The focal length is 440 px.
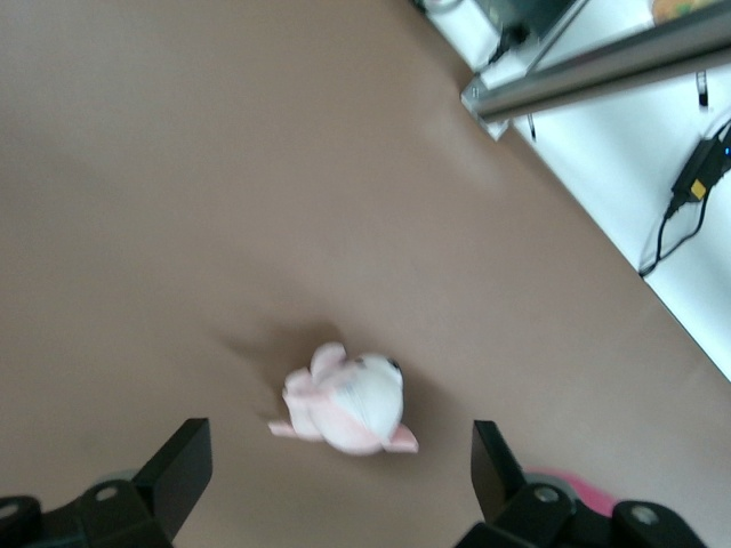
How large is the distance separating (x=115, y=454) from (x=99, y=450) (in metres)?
0.019

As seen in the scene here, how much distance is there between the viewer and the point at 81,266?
498 mm

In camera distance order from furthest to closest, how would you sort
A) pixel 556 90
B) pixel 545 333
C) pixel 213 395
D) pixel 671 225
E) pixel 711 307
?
1. pixel 711 307
2. pixel 671 225
3. pixel 545 333
4. pixel 213 395
5. pixel 556 90

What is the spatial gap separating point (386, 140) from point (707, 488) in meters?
0.986

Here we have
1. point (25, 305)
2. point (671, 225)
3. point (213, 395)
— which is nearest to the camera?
point (25, 305)

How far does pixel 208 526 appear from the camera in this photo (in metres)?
0.596

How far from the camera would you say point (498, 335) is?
68.8 cm

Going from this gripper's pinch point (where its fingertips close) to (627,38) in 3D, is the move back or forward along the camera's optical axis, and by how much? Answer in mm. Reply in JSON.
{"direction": "forward", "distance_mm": 160}

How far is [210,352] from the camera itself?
559mm

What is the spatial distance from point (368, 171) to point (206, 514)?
50.8 centimetres

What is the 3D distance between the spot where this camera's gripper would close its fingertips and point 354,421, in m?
0.298

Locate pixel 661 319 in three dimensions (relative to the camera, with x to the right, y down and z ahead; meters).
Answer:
(0.531, 0.073, 0.796)

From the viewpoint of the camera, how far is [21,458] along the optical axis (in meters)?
0.514

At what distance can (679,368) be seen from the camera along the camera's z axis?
83.2 centimetres

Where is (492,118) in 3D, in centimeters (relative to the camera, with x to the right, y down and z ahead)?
(16.1, -21.0, 57.5)

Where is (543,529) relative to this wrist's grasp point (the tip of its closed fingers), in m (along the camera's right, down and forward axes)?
(0.047, -0.009, -0.071)

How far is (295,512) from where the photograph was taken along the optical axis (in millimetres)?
633

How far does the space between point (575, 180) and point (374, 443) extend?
0.504 meters

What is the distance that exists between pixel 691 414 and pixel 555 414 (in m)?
0.340

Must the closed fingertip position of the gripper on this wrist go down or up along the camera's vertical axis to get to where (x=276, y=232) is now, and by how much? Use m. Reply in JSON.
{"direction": "up", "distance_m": 0.121}

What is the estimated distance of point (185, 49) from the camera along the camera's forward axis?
1.611 feet

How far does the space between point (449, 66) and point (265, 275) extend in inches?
14.54

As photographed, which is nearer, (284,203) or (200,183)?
(200,183)

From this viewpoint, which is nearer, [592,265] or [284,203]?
[284,203]

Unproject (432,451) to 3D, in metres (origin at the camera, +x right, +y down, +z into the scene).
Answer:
(0.098, 0.269, 0.688)

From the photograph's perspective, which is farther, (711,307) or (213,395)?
(711,307)

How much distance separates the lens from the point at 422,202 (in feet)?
2.008
